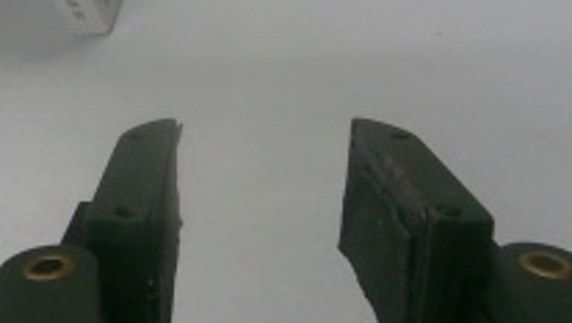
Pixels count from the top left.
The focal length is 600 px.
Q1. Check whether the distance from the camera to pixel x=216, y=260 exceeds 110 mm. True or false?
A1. true

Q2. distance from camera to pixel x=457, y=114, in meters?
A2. 0.189

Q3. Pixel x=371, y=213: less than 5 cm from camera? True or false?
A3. false

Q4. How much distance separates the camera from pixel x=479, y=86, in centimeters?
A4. 19.2

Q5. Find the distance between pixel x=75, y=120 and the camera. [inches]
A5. 8.3

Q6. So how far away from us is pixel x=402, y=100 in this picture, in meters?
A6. 0.194

